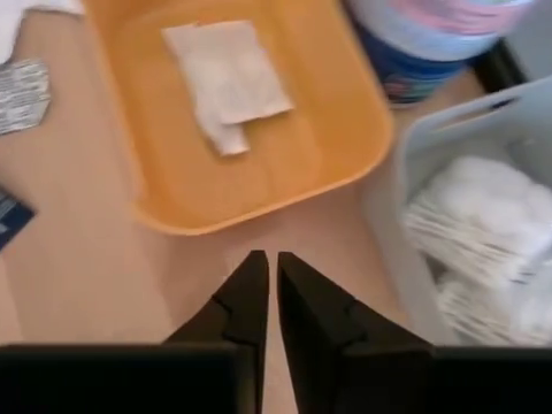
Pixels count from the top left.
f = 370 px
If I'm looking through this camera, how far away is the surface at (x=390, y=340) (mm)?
62 mm
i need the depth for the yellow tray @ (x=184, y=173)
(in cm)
26.0 cm
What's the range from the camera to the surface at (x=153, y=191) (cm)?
22.5 cm
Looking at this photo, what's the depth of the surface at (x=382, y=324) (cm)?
6.7 cm
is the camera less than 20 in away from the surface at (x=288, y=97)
yes
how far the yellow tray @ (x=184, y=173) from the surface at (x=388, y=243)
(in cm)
14.6 cm
